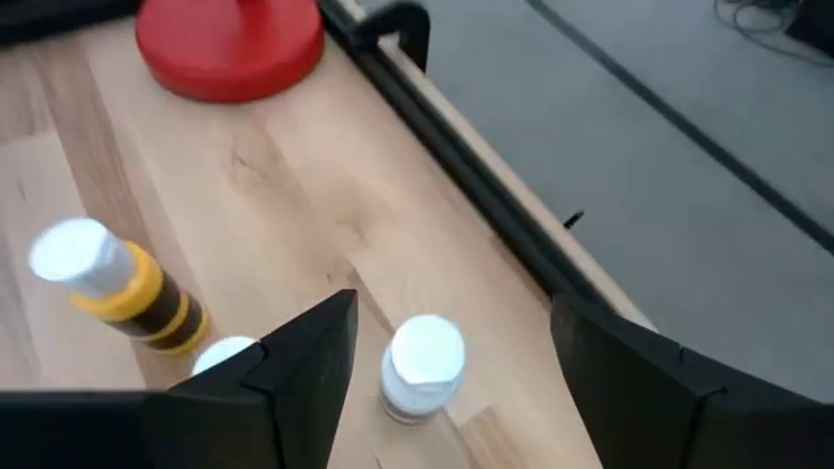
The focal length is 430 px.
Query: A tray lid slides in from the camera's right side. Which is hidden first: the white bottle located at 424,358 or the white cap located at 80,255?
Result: the white bottle
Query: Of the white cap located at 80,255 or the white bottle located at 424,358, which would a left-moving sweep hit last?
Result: the white cap
